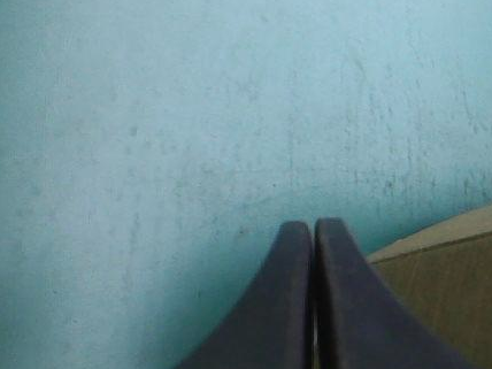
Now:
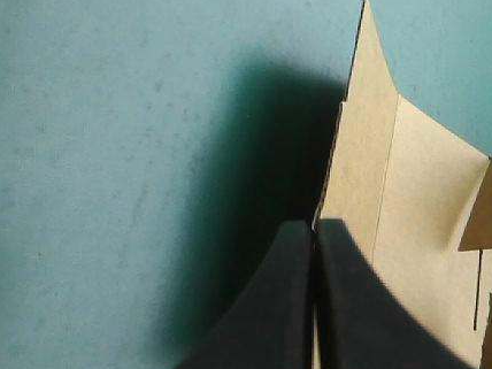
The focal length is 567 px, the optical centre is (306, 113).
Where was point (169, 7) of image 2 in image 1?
[131, 57]
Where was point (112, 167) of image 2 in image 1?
[103, 208]
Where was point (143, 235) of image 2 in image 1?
[141, 259]
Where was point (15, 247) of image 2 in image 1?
[33, 290]
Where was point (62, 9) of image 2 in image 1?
[35, 85]
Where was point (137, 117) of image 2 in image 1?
[118, 161]
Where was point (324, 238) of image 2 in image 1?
on the gripper
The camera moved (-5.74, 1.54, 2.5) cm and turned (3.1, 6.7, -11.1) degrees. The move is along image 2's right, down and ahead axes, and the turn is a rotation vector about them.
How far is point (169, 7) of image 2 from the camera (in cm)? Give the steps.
In image 1: (131, 57)
Lens distortion: small
Corrected for the turn = (131, 57) rotated by (-3.1, -6.7, 11.1) degrees = (69, 46)
Shift in x = 69 − 169 = -100 px
Pixels from centre = 69 − 306 = -237 px
Depth = (focal length × move right − pixels from centre × move ahead) ÷ shift = (567 × (-5.74) − (-237) × 2.5) ÷ (-100) = (-3254.58 − (-592.5)) ÷ (-100) = -2662.08 ÷ (-100) = 26.6 cm
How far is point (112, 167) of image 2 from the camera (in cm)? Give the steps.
In image 1: (103, 208)
Lens distortion: small
Corrected for the turn = (103, 208) rotated by (-3.1, -6.7, 11.1) degrees = (4, 195)
Shift in x = 4 − 112 = -108 px
Pixels from centre = 4 − 306 = -302 px
Depth = (focal length × move right − pixels from centre × move ahead) ÷ shift = (567 × (-5.74) − (-302) × 2.5) ÷ (-108) = (-3254.58 − (-755)) ÷ (-108) = -2499.58 ÷ (-108) = 23.1 cm
